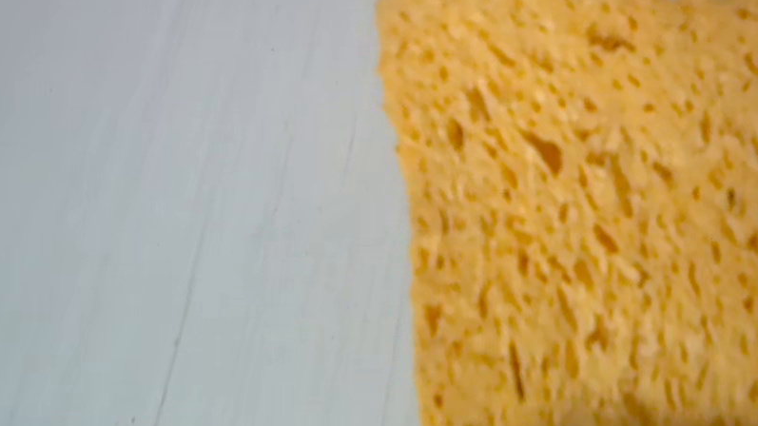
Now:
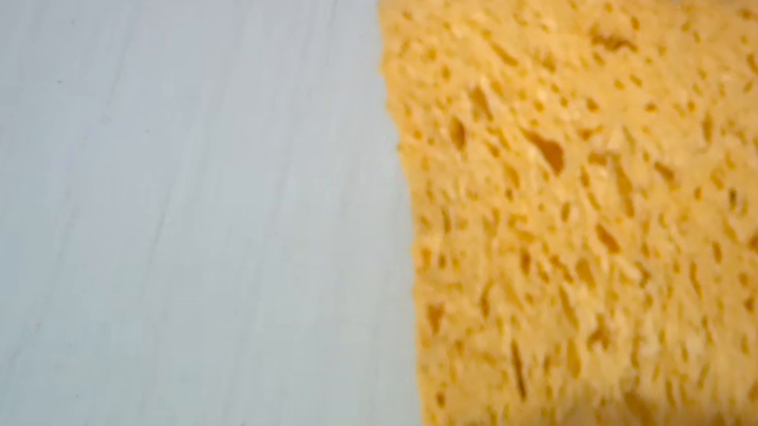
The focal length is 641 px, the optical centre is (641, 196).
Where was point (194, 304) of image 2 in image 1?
[379, 197]
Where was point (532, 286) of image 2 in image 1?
moved
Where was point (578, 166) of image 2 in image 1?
moved
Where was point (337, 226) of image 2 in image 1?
hidden
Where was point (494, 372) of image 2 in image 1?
moved
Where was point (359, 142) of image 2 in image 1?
hidden
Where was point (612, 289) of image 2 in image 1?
moved
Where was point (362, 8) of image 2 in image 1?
out of view
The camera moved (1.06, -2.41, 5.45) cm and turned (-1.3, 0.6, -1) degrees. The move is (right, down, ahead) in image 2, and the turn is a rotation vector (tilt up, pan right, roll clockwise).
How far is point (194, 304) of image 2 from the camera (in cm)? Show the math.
Same point in image 1: (379, 197)
Lens distortion: small, but non-square pixels can throw off triangulation
Depth: about 12.2 cm
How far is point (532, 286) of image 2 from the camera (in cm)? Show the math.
Same point in image 1: it moved, so can't triangulate
Depth: about 7.9 cm
